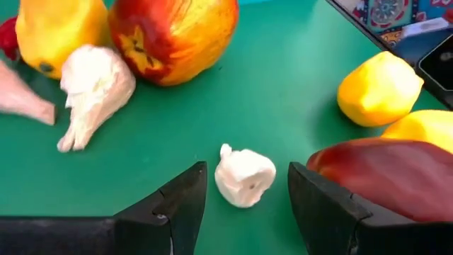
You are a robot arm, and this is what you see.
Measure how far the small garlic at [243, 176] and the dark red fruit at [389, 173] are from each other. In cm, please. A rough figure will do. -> 7 cm
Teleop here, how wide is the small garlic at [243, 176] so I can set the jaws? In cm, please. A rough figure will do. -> 3 cm
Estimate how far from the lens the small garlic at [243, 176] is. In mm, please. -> 119 mm
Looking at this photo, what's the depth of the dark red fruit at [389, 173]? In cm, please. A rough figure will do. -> 10 cm
